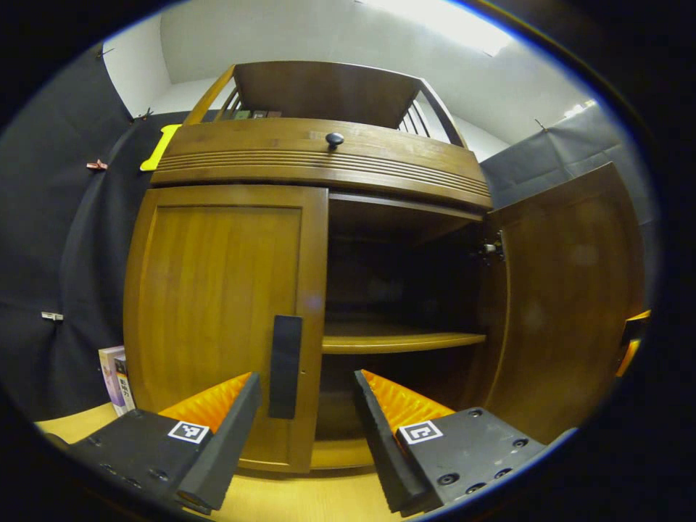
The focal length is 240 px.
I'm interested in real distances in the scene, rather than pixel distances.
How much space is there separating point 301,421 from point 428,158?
483 millimetres

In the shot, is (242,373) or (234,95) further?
(234,95)

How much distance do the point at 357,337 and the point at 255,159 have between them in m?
0.336

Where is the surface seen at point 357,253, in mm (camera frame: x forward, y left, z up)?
(665, -27, 25)

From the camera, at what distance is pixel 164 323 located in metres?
0.209

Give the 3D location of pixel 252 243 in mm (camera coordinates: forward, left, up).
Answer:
(257, 112, 24)

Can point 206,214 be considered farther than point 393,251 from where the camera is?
No

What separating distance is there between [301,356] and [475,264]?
13.75 inches

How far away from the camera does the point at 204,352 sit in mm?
218

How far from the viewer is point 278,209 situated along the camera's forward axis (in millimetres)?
270

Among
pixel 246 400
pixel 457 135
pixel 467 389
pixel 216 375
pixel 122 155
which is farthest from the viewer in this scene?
pixel 122 155

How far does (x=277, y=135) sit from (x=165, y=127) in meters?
0.918

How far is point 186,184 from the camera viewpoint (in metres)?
0.256

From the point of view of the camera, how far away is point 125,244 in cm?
51.4

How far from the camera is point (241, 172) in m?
0.267

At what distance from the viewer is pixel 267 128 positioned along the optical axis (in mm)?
298

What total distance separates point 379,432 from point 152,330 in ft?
0.948

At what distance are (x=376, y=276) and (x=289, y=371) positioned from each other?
0.484 meters

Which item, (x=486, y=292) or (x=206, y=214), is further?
(x=486, y=292)

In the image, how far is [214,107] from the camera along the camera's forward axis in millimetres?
766

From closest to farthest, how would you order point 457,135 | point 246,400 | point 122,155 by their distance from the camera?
point 246,400 < point 457,135 < point 122,155

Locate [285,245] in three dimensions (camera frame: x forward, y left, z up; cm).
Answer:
(26.5, 7.3, 2.1)

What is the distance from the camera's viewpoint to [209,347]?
0.222m
